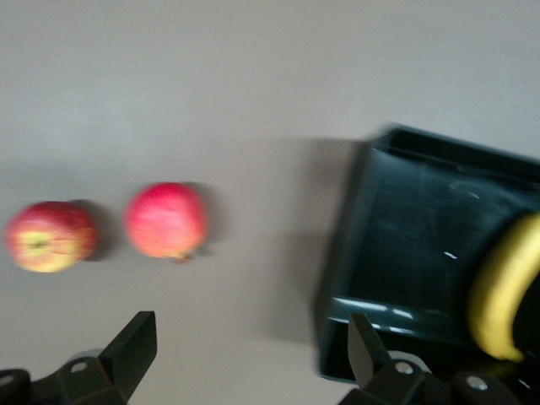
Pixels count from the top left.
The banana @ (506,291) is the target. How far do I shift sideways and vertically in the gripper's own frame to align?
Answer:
27.2 cm right, 5.0 cm down
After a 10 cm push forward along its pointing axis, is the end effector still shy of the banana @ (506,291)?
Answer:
Yes
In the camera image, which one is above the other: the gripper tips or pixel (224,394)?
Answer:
The gripper tips
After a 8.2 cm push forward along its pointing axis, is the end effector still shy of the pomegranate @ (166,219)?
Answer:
Yes
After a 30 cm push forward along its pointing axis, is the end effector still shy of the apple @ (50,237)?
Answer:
No
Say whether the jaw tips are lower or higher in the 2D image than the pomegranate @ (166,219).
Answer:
Lower
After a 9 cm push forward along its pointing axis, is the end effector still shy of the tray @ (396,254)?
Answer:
Yes
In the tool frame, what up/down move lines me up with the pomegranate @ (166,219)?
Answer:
3.7 cm up
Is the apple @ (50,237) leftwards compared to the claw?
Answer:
Yes
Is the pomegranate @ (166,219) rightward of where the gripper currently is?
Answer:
No
